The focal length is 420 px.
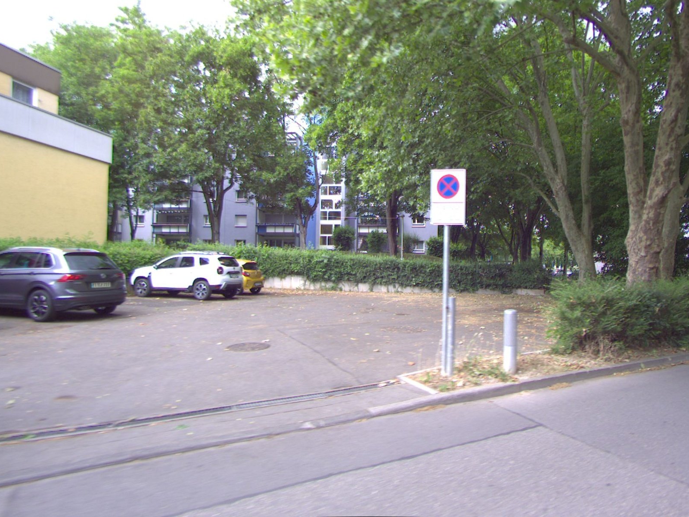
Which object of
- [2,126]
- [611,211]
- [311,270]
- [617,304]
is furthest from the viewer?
[311,270]

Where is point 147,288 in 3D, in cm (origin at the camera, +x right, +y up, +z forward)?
(-734, -109, 1645)

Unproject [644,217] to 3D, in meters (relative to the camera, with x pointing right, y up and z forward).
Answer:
(6.89, 0.89, 9.29)

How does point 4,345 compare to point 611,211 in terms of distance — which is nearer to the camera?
point 4,345

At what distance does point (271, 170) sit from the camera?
29.6 meters

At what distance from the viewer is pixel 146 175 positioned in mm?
26803

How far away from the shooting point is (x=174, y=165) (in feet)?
86.3

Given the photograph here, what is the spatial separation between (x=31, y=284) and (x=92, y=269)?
120cm

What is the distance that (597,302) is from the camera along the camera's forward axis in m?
6.02

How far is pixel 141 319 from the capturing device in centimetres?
1022

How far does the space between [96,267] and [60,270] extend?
707mm

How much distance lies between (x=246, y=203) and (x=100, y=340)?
41602mm

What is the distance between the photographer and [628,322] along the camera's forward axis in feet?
20.8

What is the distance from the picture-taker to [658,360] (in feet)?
20.3

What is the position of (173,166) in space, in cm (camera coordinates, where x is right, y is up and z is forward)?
(-1020, 531, 2624)

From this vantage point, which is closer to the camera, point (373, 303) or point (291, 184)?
point (373, 303)

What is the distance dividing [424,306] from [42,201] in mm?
15838

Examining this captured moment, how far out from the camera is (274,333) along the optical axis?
332 inches

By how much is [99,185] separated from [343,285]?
40.3 feet

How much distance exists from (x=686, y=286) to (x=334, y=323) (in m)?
6.99

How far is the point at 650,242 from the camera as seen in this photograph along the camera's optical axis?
931 cm

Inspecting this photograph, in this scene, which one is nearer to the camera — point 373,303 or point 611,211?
point 373,303

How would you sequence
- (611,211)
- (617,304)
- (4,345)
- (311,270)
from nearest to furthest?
(617,304) < (4,345) < (611,211) < (311,270)
